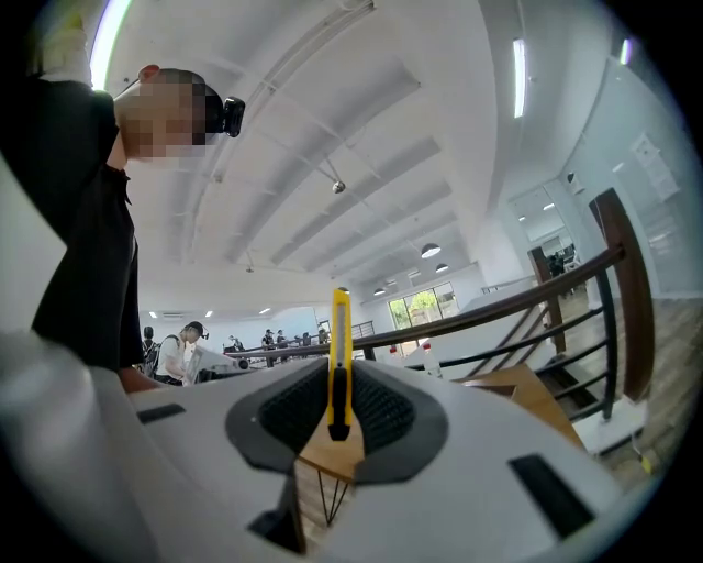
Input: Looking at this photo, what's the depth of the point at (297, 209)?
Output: The point at (297, 209) sits 341.7 centimeters from the camera.
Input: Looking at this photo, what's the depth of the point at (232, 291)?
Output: The point at (232, 291) sits 412.6 centimeters from the camera.
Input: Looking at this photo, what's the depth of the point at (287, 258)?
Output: The point at (287, 258) sits 496.6 centimeters from the camera.
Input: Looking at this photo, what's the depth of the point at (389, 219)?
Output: The point at (389, 219) sits 449.2 centimeters from the camera.
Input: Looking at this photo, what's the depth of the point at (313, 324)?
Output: The point at (313, 324) sits 662.7 centimeters from the camera.
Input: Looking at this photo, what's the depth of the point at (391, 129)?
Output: The point at (391, 129) sits 204.7 centimeters from the camera.
